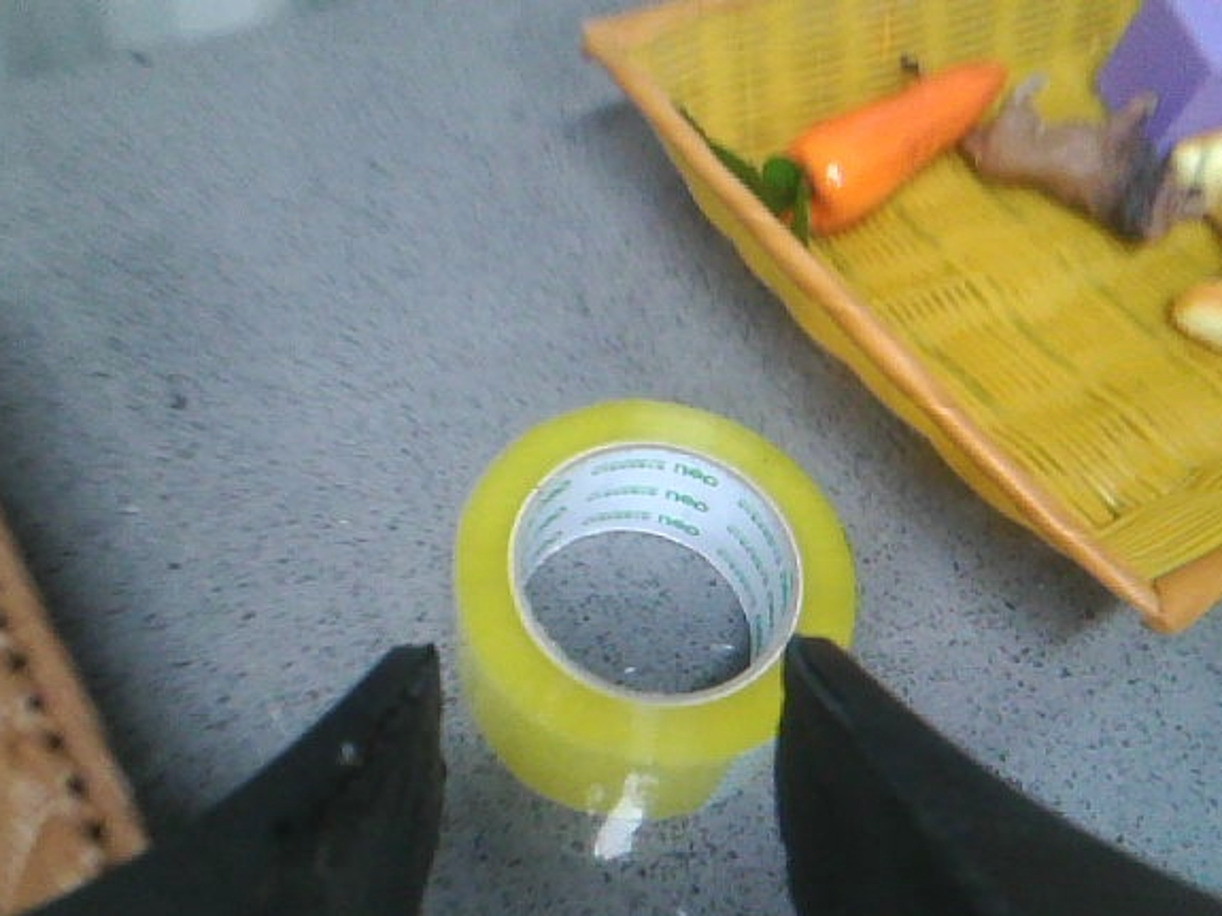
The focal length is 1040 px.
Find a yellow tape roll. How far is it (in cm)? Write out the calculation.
Location: (676, 472)
Edges: (504, 760), (761, 438)
Apparent size = √((761 - 504)² + (760 - 438)²) = 412 px
Physical size ≈ 12.1 cm
Distance = focal length · physical size / apparent size = 1040 · 12.1 / 412 = 30.5 cm
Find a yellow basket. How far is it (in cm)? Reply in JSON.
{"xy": [993, 317], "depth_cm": 41.6}
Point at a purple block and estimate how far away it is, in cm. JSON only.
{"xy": [1210, 54], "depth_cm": 44.0}
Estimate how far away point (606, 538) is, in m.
0.349
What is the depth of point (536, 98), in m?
0.467
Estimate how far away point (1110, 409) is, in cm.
39.6
